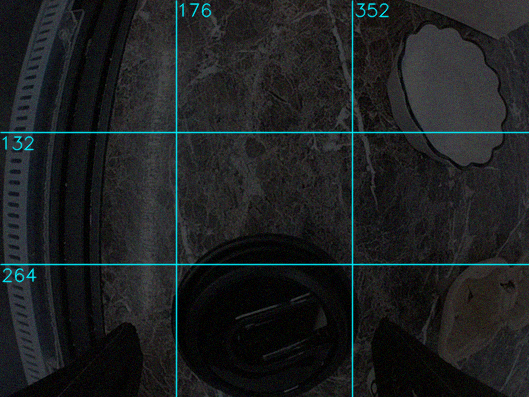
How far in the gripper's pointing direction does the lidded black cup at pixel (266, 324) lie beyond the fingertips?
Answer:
1.4 cm
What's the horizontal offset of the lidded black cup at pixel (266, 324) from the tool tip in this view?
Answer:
0.4 cm right
